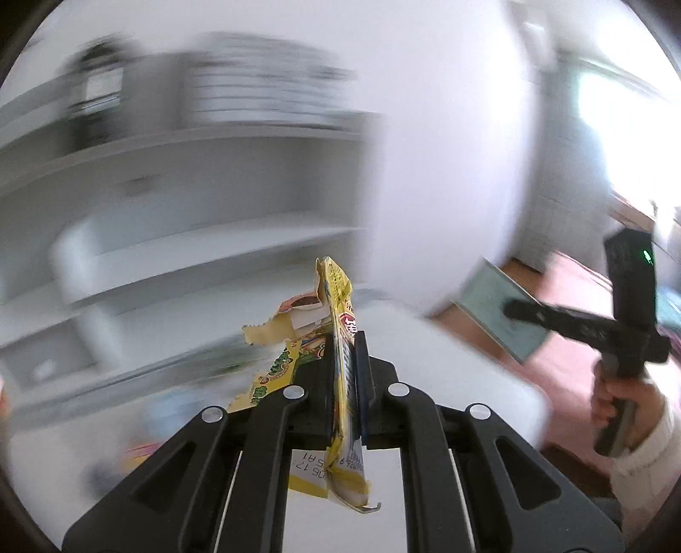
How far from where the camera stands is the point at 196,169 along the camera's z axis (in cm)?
36.8

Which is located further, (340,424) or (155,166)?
(155,166)

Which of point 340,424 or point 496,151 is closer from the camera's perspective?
point 340,424

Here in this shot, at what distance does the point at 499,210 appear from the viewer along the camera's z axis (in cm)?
159.4

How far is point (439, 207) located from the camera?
99.4cm

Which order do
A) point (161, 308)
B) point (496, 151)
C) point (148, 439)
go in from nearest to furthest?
point (148, 439)
point (161, 308)
point (496, 151)

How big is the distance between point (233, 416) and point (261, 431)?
0.052ft

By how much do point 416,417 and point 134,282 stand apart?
0.32 m

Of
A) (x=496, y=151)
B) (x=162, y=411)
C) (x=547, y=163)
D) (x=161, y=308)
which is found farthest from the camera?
(x=547, y=163)

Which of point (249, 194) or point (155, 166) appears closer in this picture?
point (155, 166)

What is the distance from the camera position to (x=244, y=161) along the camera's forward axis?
1.384 feet

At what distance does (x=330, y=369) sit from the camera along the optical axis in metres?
0.10

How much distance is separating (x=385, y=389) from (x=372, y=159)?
17.07 inches

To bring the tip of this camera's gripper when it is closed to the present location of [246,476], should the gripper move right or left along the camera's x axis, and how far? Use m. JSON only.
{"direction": "left", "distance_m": 0.022}

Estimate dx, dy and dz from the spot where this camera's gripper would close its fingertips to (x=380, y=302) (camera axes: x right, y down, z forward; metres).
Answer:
(0.076, 0.013, 0.356)

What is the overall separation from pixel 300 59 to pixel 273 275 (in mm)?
430

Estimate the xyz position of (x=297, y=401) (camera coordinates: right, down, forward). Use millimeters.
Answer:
(-13, 39, 75)

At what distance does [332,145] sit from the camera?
49.0 centimetres

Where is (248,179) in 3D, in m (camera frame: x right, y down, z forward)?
(-0.170, -0.181, 0.442)

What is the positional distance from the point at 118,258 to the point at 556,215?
10.300 feet

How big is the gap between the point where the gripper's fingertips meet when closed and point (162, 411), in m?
0.27

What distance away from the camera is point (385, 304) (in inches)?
18.97

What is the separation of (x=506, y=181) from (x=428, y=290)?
3.493 ft

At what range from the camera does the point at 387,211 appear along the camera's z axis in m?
0.79

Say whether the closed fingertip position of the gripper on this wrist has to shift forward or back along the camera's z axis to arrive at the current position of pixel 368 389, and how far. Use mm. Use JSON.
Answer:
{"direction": "back", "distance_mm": 47}

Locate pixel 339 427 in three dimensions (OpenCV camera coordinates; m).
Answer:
(0.000, 0.049, 0.076)

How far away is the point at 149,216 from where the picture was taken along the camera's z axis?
0.34m
